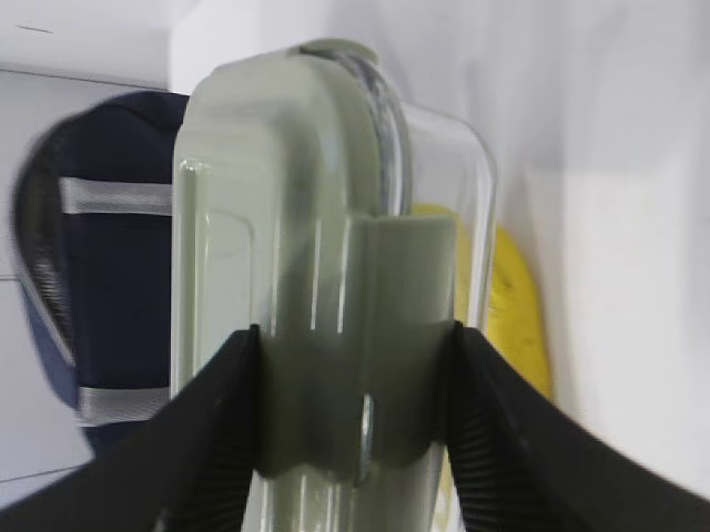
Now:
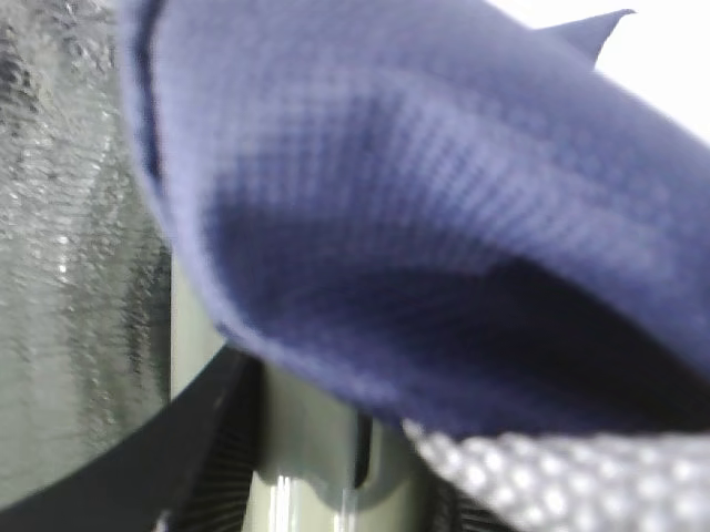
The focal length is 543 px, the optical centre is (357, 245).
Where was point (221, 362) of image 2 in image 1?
on the gripper
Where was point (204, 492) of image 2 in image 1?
on the gripper
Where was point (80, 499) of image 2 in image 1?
on the gripper
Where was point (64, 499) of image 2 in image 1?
on the gripper
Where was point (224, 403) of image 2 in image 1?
on the gripper
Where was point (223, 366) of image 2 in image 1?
on the gripper
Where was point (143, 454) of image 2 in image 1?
on the gripper
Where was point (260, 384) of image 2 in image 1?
on the gripper
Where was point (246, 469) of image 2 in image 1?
on the gripper
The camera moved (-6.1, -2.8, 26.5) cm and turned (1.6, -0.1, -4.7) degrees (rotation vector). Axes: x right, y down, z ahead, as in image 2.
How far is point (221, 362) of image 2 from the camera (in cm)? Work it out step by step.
Same point in image 1: it moves with the camera, so can't triangulate
Estimated depth ≈ 9.8 cm
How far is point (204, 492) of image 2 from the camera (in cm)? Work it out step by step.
Same point in image 1: it moves with the camera, so can't triangulate
Estimated depth ≈ 7.1 cm
